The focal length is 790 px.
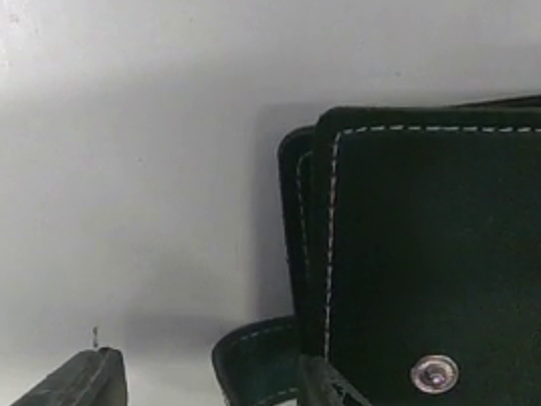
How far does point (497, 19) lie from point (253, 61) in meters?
0.042

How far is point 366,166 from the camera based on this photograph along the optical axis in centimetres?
13.6

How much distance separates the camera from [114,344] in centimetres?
16.2

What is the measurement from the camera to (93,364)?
0.426 ft

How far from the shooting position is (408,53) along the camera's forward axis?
14.2cm

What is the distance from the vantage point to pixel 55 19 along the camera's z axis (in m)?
0.132

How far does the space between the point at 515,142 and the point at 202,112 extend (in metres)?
0.053

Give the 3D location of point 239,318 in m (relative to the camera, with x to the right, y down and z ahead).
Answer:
(-0.007, 0.023, 0.162)

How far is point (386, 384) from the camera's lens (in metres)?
0.152

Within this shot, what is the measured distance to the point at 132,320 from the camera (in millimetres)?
160

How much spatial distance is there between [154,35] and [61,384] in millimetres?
59

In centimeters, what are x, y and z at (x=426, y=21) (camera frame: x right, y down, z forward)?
(2.6, -3.1, 14.0)

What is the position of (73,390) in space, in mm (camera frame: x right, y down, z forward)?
(-29, 27, 114)

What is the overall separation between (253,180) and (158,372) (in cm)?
4.8

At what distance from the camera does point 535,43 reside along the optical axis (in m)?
0.144

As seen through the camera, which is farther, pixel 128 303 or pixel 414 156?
pixel 128 303

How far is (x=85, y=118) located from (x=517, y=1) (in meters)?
0.077

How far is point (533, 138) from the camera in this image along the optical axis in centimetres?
13.6

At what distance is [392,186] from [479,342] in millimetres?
36

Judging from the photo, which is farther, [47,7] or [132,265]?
[132,265]
